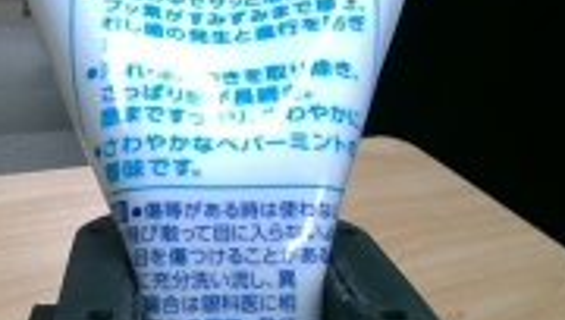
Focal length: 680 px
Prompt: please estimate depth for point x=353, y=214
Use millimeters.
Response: 453

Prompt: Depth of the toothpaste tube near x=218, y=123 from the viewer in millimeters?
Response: 89

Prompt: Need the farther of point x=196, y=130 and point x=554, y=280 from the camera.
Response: point x=554, y=280

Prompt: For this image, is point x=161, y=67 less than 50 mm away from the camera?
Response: no

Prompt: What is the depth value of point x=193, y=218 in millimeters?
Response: 87

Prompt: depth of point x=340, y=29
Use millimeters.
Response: 94

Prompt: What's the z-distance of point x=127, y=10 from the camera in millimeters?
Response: 89

